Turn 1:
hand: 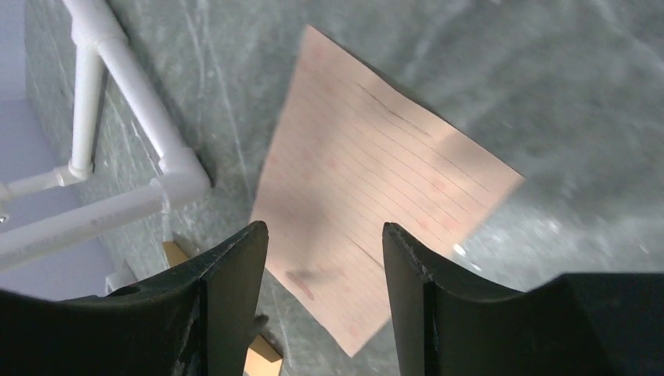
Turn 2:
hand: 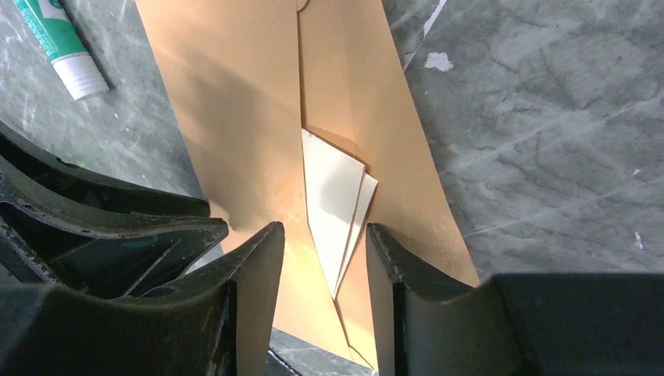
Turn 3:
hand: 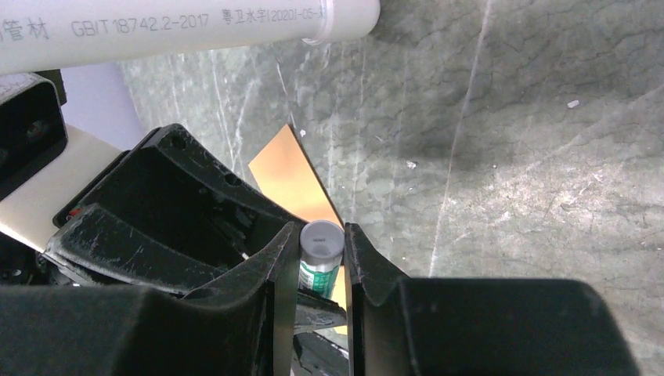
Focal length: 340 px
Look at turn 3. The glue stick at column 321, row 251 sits 14.4 cm from the camera.
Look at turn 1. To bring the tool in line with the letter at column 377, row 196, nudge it right.
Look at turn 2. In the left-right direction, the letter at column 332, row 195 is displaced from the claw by 0.3 cm to the right.
